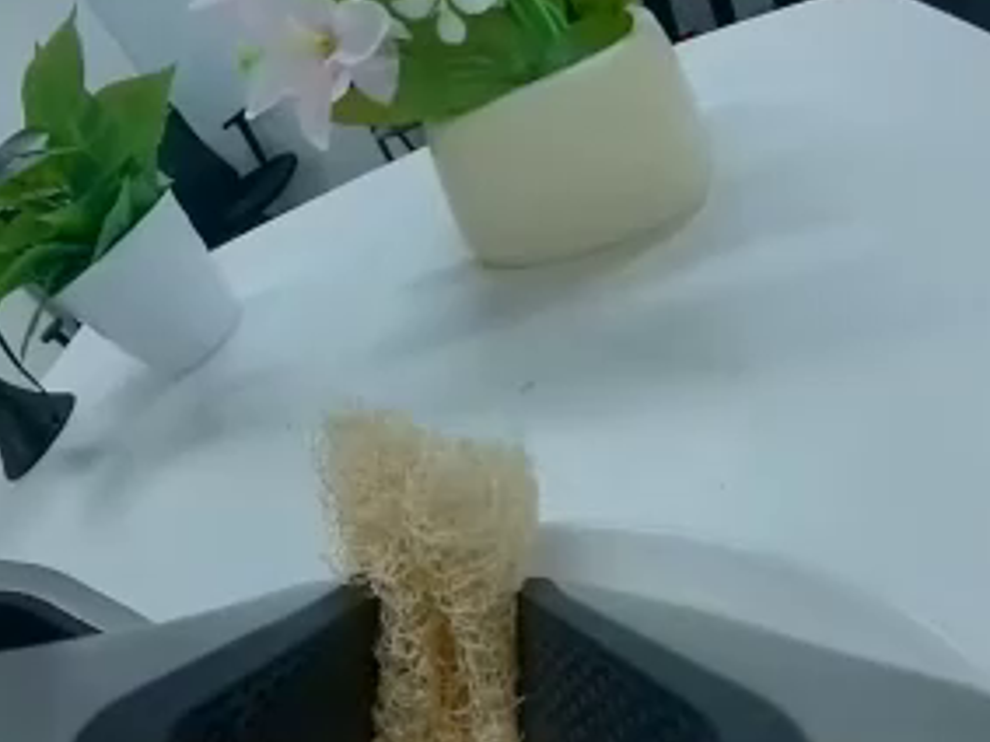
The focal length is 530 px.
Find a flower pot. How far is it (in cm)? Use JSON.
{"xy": [596, 155], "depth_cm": 19.6}
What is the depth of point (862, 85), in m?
0.215
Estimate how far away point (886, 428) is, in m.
0.114
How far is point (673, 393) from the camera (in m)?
0.155
